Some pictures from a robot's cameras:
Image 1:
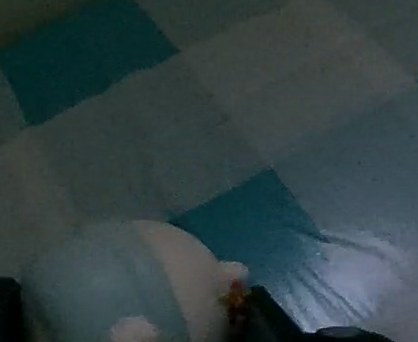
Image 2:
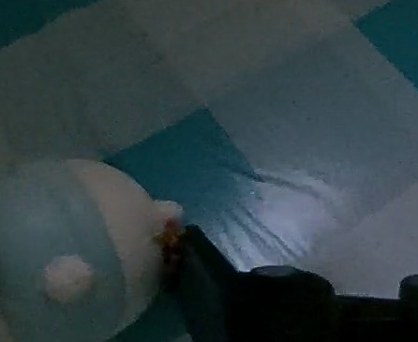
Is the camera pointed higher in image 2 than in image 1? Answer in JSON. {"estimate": "no"}
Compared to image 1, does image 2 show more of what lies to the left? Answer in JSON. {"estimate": "no"}
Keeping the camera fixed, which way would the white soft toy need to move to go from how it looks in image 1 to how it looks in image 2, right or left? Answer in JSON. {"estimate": "left"}
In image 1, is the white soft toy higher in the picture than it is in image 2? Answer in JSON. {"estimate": "no"}
